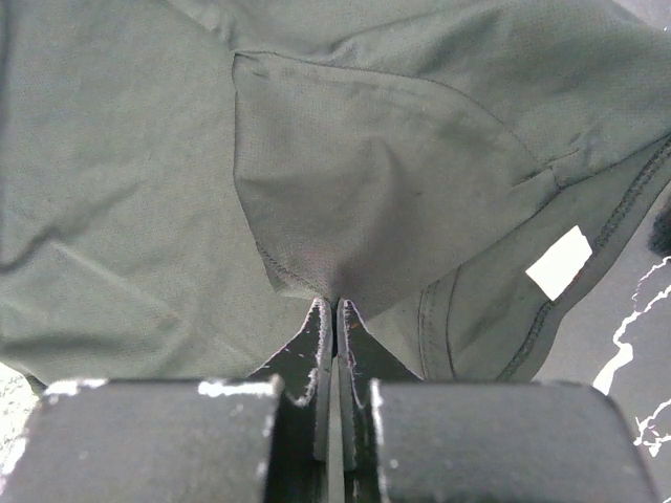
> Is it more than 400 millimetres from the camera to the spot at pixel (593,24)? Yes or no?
No
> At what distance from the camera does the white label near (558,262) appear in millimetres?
Approx. 200 millimetres
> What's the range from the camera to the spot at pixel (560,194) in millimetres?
Approx. 197 millimetres
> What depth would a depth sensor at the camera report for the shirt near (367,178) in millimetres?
Approx. 201 millimetres
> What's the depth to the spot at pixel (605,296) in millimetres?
Approx. 200 millimetres
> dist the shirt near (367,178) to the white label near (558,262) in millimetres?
Approx. 102 millimetres
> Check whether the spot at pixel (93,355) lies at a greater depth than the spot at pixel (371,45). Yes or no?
Yes
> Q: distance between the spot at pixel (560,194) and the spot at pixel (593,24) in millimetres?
Approx. 73 millimetres
